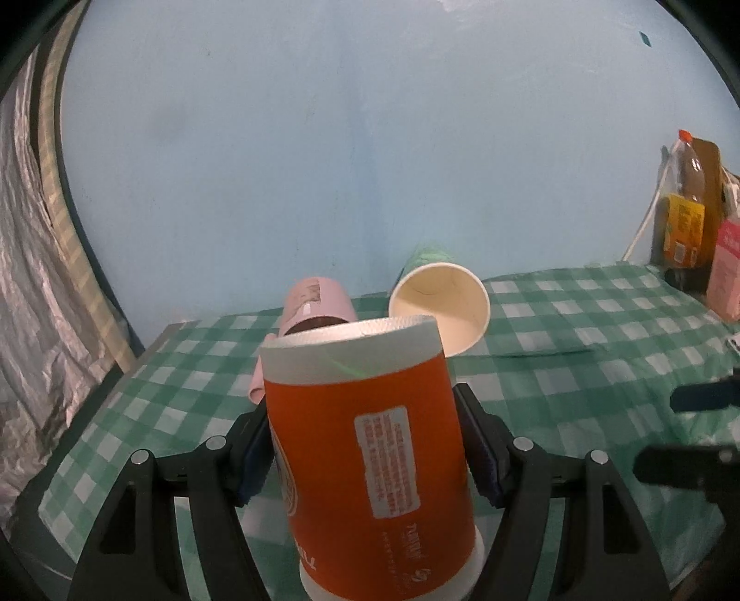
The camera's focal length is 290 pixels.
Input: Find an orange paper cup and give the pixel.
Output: (370, 444)
